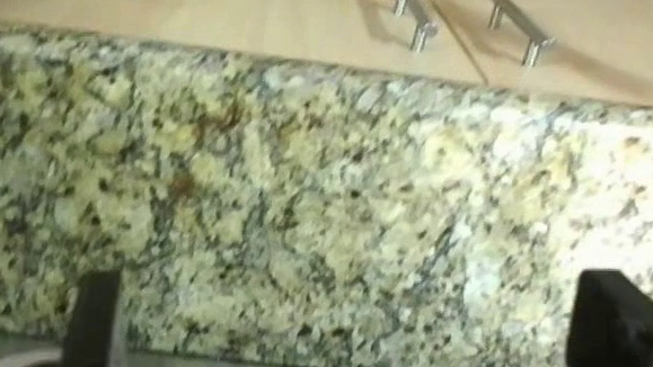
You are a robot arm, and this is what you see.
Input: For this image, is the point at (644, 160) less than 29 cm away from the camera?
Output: No.
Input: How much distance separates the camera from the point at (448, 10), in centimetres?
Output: About 85.0 cm from the camera.
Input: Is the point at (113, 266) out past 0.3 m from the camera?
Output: Yes.
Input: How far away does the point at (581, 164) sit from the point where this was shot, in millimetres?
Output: Somewhere near 524 mm.
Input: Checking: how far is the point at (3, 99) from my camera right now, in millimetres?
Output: Looks like 497 mm.
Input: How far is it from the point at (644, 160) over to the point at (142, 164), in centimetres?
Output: Around 30.2 cm.
